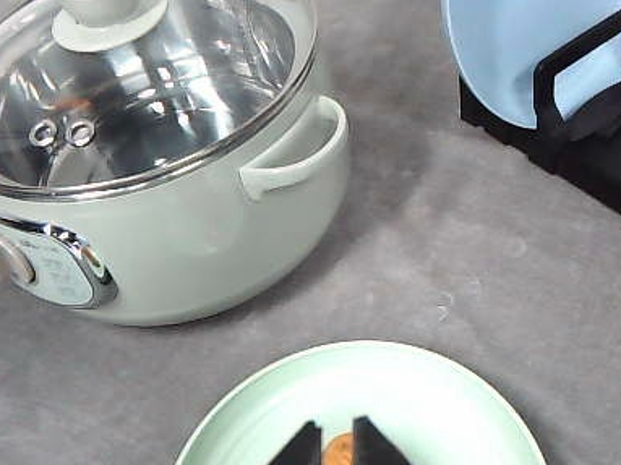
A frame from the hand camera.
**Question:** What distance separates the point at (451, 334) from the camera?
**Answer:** about 0.45 metres

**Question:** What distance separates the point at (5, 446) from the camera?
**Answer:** about 0.45 metres

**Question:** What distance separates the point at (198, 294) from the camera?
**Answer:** about 0.44 metres

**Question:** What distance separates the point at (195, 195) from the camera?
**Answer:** about 0.40 metres

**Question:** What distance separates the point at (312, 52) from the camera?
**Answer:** about 0.44 metres

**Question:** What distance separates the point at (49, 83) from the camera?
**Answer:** about 0.53 metres

